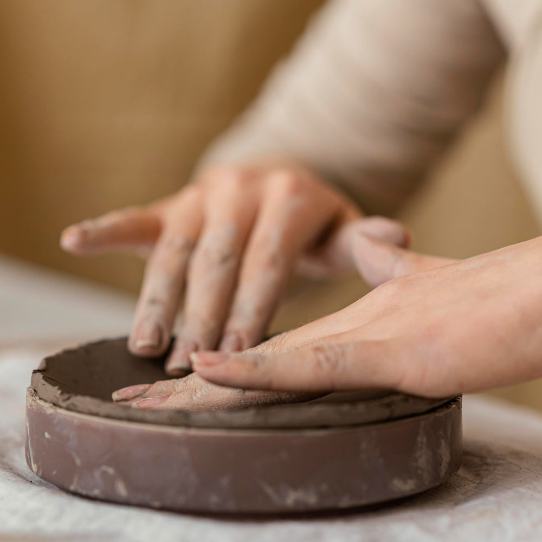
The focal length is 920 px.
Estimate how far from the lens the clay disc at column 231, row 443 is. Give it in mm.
343 mm

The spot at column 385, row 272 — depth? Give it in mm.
490 mm

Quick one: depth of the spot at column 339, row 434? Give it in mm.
347 mm

